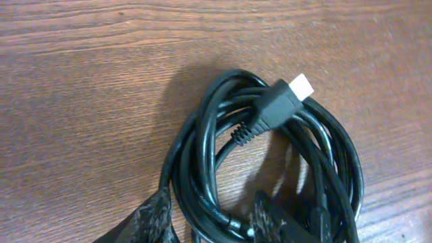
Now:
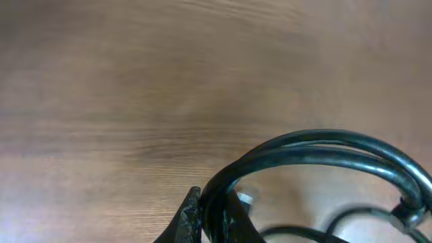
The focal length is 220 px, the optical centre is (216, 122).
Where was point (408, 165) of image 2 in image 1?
moved
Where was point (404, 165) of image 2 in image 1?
moved
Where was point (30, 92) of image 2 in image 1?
out of view
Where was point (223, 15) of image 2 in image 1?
out of view
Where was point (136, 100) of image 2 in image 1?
out of view
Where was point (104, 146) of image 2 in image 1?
out of view
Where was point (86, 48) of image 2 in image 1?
out of view
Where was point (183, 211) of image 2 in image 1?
on the gripper
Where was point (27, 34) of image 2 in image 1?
out of view
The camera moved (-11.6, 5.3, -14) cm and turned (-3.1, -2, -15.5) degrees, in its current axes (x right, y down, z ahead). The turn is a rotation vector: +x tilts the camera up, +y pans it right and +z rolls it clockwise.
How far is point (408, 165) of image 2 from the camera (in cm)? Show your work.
In image 1: it moved, so can't triangulate
Depth by eye ≈ 8.5 cm
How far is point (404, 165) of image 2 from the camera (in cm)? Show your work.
In image 1: it moved, so can't triangulate
Depth by eye ≈ 8.5 cm
